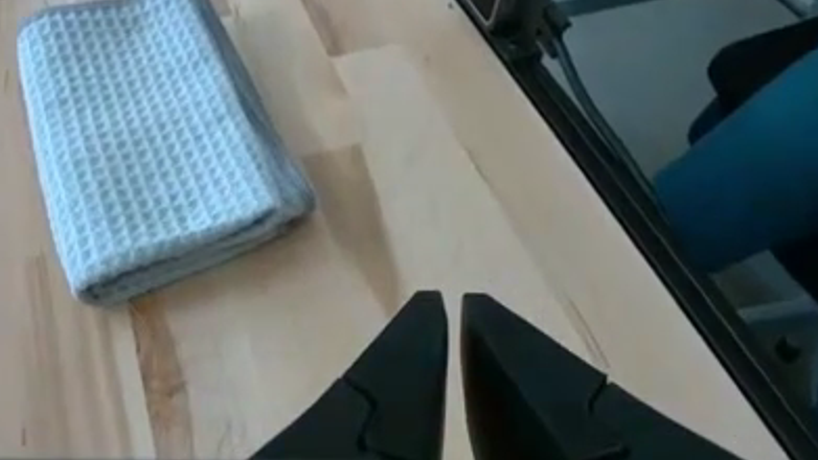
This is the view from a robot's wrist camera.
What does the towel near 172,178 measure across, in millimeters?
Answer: 109 mm
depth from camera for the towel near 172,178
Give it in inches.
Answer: 12.0 in
